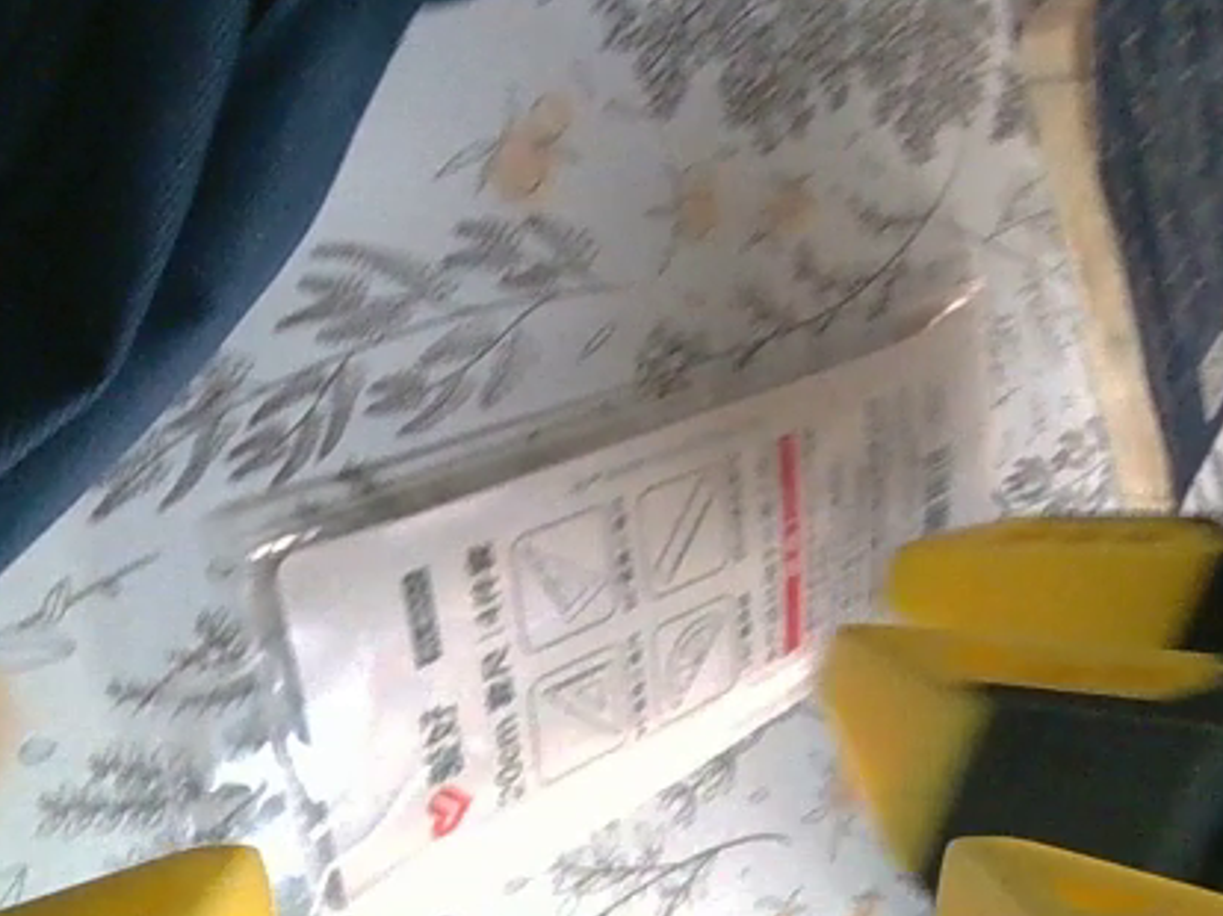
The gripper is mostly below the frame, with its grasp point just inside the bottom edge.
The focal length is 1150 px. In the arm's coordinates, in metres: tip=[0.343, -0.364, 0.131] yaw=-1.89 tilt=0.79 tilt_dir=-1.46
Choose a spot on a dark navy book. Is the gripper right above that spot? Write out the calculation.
Dark navy book: pixel (1183, 175)
Where the gripper would land: (111, 624)
Error right in the image ≈ 0.344 m
Error up in the image ≈ 0.084 m
Image right, in the arm's axes = (cos(yaw), sin(yaw)) = (cos(-1.89), sin(-1.89)) = (-0.314, -0.949)
Image up, in the arm's axes = (-sin(yaw), cos(yaw)) = (0.949, -0.314)
Move = error right × image right + error up × image up = 0.344 × (-0.314, -0.949) + 0.084 × (0.949, -0.314) = (-0.028, -0.353) m
New position = tip + move = (0.343, -0.364) + (-0.028, -0.353) = (0.315, -0.717) m
Distance to move = √((-0.028)² + (-0.353)²) = 0.354 m
Lined up (within 0.02 m)? 0.354 ≥ 0.02, so no
